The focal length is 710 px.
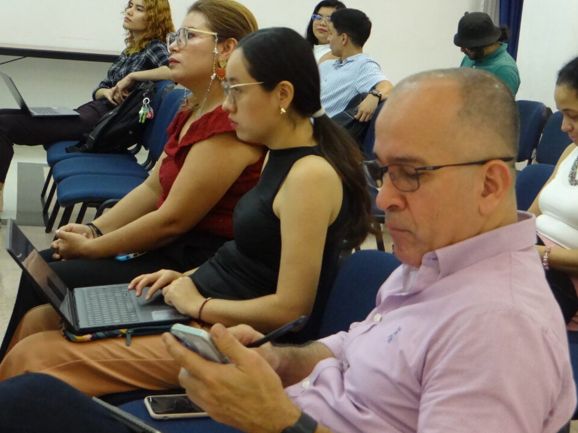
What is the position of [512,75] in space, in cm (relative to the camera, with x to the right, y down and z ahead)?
(142, -90, 448)

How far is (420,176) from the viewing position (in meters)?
1.06

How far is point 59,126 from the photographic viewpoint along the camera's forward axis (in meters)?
4.07

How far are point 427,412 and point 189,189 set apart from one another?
119cm

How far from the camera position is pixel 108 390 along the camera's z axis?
157cm

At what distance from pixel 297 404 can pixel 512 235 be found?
1.58 feet

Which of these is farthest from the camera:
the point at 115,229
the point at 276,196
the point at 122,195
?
the point at 122,195

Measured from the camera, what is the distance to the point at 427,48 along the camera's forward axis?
22.8 feet

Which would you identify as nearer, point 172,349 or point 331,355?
point 172,349

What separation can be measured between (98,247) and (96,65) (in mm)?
4469

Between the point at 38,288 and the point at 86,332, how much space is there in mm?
144

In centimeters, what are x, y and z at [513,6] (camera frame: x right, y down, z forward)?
(206, -193, 645)

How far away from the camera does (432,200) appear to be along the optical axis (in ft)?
3.48

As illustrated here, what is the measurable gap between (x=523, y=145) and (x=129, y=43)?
2.63 m

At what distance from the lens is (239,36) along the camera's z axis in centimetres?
224

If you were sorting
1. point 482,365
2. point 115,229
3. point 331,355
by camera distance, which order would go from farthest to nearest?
point 115,229 > point 331,355 > point 482,365

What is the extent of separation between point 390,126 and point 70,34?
5.49 meters

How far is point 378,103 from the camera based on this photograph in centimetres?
377

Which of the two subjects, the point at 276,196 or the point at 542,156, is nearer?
the point at 276,196

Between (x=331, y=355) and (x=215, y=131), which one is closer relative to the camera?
(x=331, y=355)

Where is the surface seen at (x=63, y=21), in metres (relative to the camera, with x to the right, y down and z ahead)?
(-1.91, -1.65, 5.95)

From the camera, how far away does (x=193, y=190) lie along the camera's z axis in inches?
77.8

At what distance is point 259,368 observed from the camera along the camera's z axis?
3.50ft
